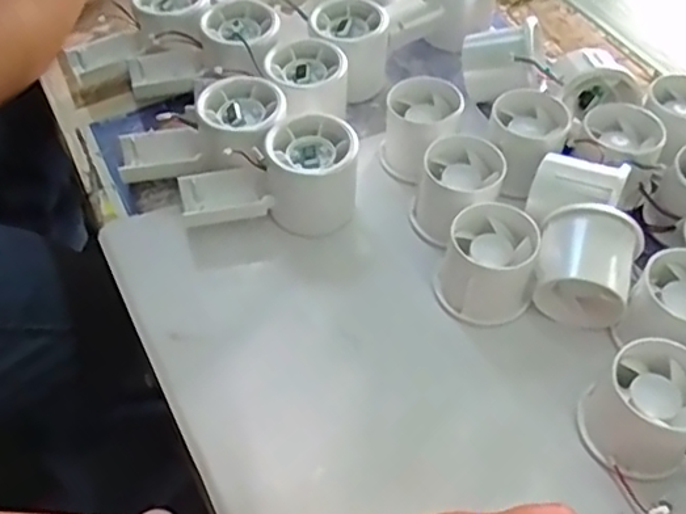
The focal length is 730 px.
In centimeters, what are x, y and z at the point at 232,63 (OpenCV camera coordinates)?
(-7.7, -13.6, 51.1)

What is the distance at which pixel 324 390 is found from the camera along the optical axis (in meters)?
0.42

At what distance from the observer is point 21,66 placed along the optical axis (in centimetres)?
55.8

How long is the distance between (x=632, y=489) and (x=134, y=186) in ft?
1.18

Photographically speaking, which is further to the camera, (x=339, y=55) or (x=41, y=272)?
(x=41, y=272)

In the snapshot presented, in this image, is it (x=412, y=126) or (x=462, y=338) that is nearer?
(x=462, y=338)

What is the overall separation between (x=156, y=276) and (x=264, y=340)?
0.08 metres

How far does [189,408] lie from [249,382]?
0.04 metres

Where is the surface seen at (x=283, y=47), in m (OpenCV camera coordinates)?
(-0.042, -0.150, 0.523)

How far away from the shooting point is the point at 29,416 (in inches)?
28.49

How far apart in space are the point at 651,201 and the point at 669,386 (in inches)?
6.12

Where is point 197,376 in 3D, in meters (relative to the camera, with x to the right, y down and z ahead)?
(-0.084, 0.069, 0.418)

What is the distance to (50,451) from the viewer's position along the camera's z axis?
765 millimetres

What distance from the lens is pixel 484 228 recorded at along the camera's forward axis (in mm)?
438

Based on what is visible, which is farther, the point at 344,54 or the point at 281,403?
the point at 344,54

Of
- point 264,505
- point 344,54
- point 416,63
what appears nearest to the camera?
point 264,505

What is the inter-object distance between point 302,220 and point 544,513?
246 mm

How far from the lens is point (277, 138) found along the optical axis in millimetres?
460

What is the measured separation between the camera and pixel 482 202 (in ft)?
1.45

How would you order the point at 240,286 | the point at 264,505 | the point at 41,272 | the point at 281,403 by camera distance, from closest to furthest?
the point at 264,505 → the point at 281,403 → the point at 240,286 → the point at 41,272

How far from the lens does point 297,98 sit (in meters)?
0.49

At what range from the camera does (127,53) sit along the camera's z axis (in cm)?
56.5

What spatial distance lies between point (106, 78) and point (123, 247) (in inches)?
6.48
